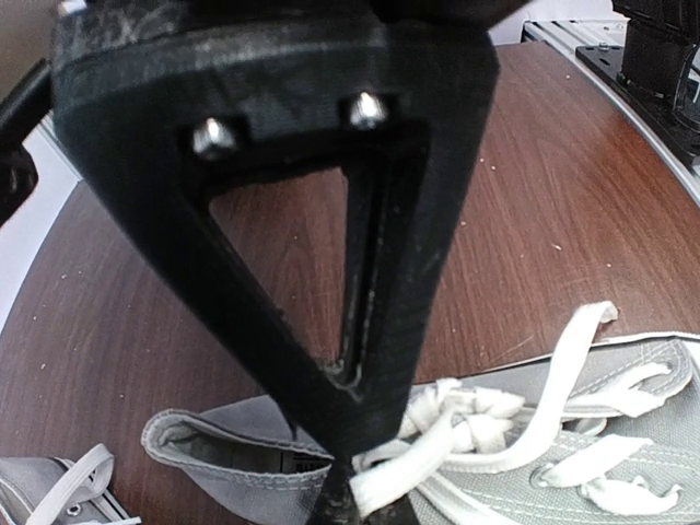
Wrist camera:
excess range of the spot at pixel (x=101, y=338) relative to the spot at pixel (x=561, y=465): 161 millimetres
distance camera to the spot at pixel (x=201, y=405): 189 millimetres
deeper object, the spot at pixel (x=61, y=261) vs the spot at pixel (x=605, y=374): the spot at pixel (x=61, y=261)
distance the spot at pixel (x=653, y=184) to the spot at pixel (x=61, y=261): 574 millimetres
the spot at pixel (x=651, y=191) camera distance: 189 millimetres
distance from camera to the spot at pixel (x=653, y=184): 192 millimetres
the spot at pixel (x=201, y=405) to the spot at pixel (x=561, y=465) straight line: 183 millimetres
